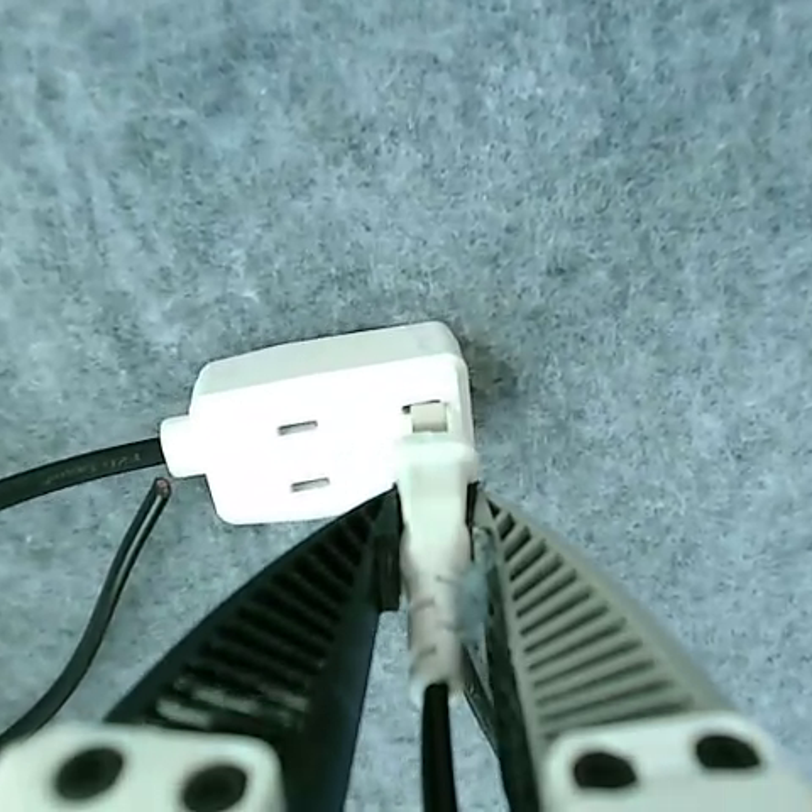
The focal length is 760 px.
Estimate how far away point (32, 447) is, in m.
0.157
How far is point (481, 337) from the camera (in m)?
0.156
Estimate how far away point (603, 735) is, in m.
0.078
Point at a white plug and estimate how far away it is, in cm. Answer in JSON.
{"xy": [274, 401], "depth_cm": 14.4}
